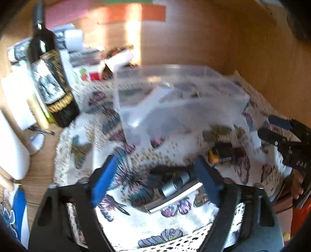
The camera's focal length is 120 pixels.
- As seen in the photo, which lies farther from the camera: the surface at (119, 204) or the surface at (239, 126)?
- the surface at (239, 126)
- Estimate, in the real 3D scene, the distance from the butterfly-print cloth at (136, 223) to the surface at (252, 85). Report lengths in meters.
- 0.526 m
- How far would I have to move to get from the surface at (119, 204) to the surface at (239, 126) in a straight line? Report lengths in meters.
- 0.275 m
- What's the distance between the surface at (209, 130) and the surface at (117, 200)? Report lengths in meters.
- 0.193 m
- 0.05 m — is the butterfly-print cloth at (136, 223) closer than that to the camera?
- no
